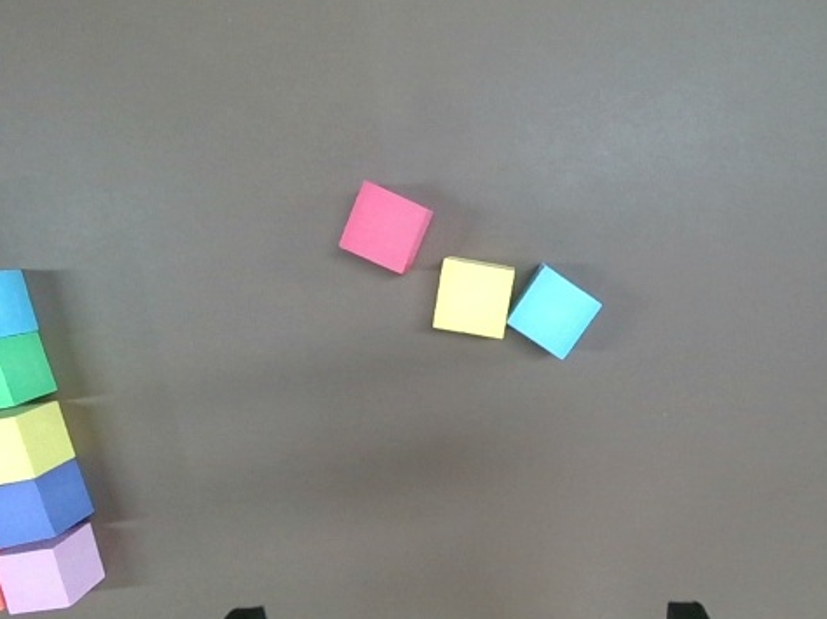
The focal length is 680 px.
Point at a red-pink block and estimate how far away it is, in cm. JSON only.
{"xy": [388, 224], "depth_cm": 56.8}
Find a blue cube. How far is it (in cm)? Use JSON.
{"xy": [553, 311], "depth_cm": 58.4}
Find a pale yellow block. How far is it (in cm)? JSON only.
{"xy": [471, 299], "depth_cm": 58.0}
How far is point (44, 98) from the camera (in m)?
0.604
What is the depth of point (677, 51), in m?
0.590
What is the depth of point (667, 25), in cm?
58.6
